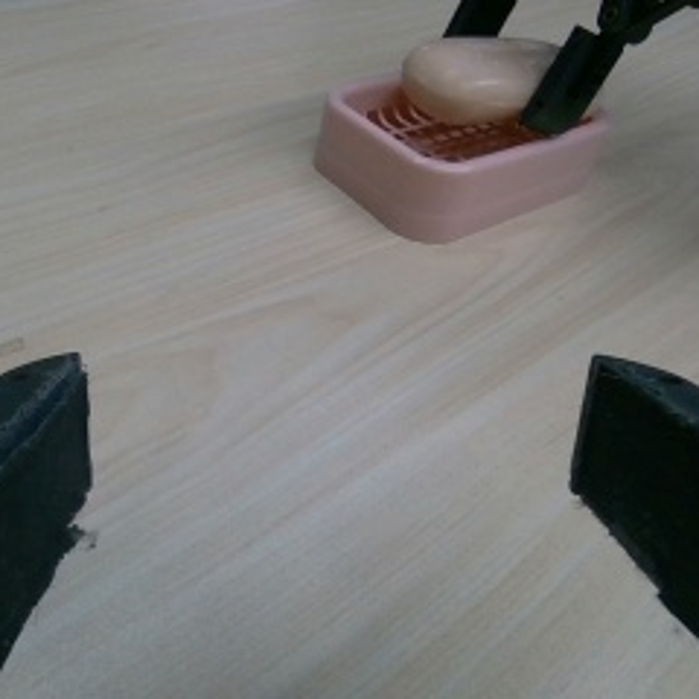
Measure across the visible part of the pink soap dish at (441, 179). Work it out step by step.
Physical span ≈ 12.5 cm
Edges: (317, 143), (578, 188)
Apparent span = √((578 - 317)² + (188 - 143)²) = 265 px
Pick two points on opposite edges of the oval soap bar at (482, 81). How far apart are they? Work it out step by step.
Physical span ≈ 5.5 cm
Edges: (403, 81), (537, 81)
Apparent span = 537 - 403 = 134 px
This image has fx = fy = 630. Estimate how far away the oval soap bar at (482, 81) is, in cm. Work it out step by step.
Distance from the camera = focal length · physical span / apparent span = 630 · 5.5 / 134 = 25.9 cm
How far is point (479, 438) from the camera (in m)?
0.20
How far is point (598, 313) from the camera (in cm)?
24.8
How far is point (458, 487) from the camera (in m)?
0.19
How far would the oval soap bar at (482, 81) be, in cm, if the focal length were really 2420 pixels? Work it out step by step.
Distance from the camera = focal length · physical span / apparent span = 2420 · 5.5 / 134 = 99.3 cm
